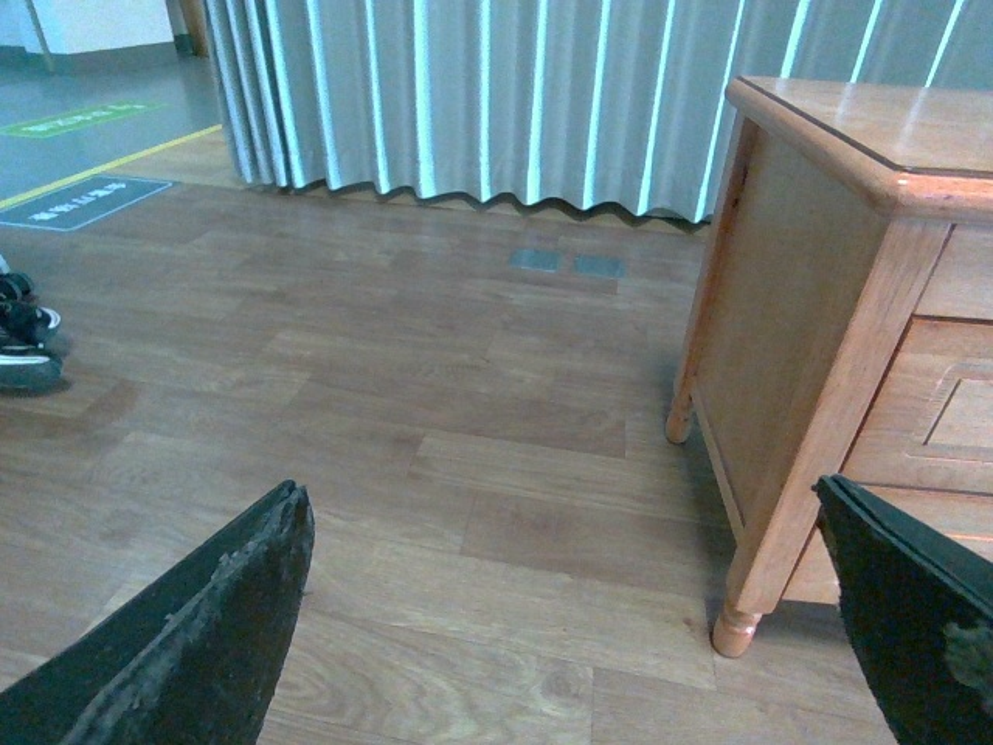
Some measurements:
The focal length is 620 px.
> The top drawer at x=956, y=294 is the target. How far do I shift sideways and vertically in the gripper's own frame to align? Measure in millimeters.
299 millimeters right and 88 millimeters down.
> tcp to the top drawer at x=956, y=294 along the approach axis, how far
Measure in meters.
0.305 meters.
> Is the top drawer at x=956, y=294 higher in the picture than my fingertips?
Yes.
